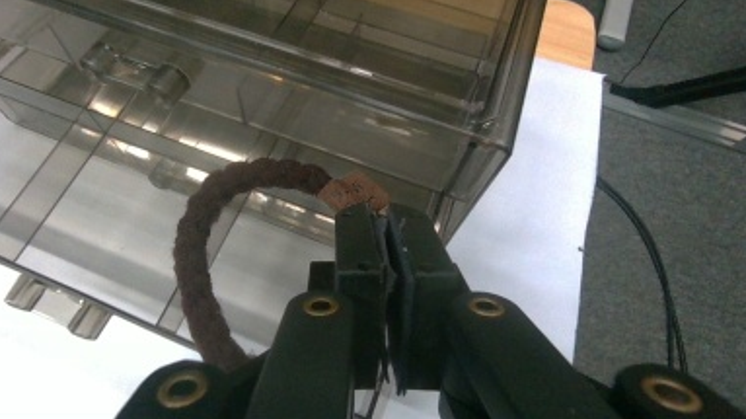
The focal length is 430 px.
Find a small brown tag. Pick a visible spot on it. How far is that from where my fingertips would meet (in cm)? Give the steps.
Where the fingertips would meet: at (369, 242), depth ≈ 11.2 cm
Small brown tag: at (349, 191), depth ≈ 9.3 cm
Ahead = object depth - fingertip depth = 9.3 - 11.2 = -1.9 cm
Right of the fingertips ≈ -0.6 cm
Down from the fingertips ≈ -1.2 cm
Total distance = sqrt(ahead^2 + right^2 + down^2) = sqrt((-1.9)^2 + (-0.6)^2 + (-1.2)^2) = 2.3 cm
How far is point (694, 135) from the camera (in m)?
1.07
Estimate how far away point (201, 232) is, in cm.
8.9
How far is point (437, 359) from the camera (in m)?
0.08
